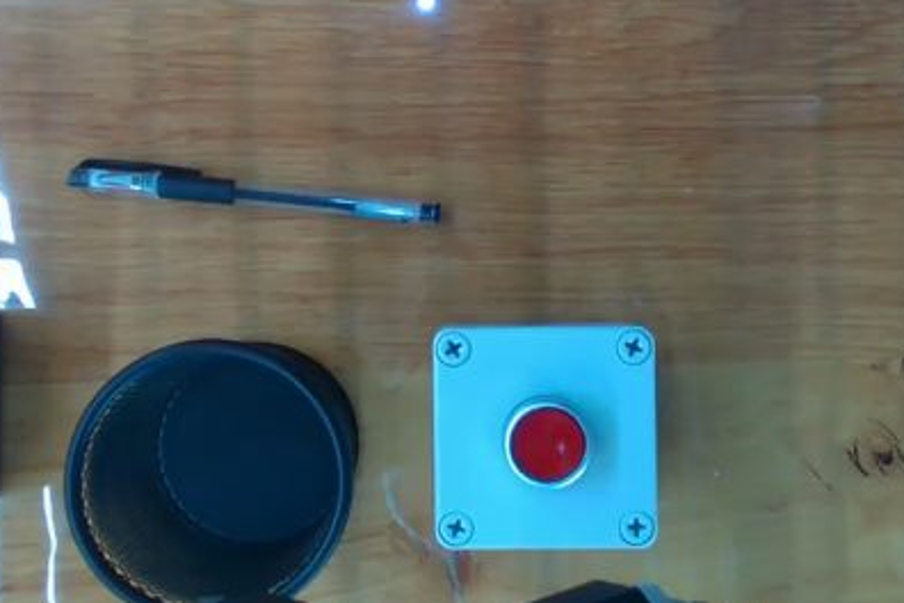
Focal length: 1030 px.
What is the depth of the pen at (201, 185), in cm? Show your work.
Physical span ≈ 14.6 cm
Edge pixels: (72, 171), (438, 211)
Apparent span = √((438 - 72)² + (211 - 171)²) = 368 px
Distance = focal length × physical span / apparent span = 1030 × 14.6 / 368 = 40.9 cm
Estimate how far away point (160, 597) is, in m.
0.33
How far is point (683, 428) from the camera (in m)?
0.42
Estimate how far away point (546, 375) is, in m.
0.34
